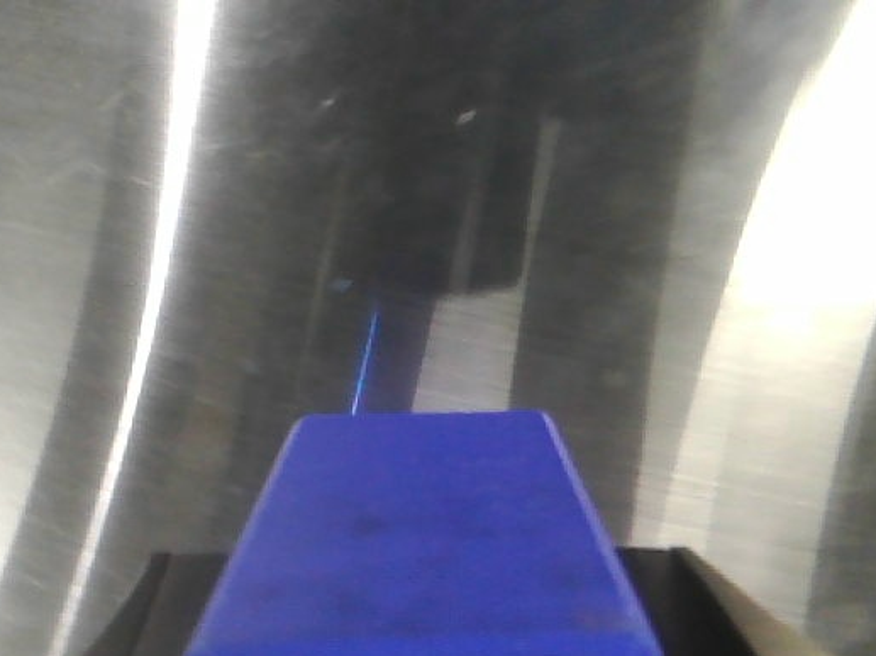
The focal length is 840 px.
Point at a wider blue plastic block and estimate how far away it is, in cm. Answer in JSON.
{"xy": [424, 639], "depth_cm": 7.1}
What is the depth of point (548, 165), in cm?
20.8
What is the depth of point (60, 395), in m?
0.209
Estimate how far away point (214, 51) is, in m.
0.202
